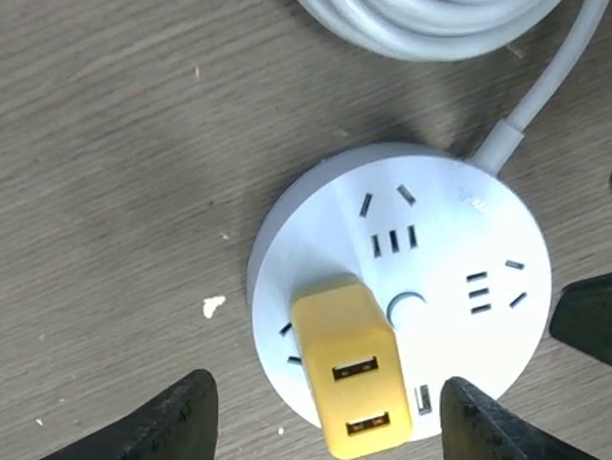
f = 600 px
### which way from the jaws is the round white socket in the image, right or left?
Right.

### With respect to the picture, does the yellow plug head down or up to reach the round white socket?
Up.

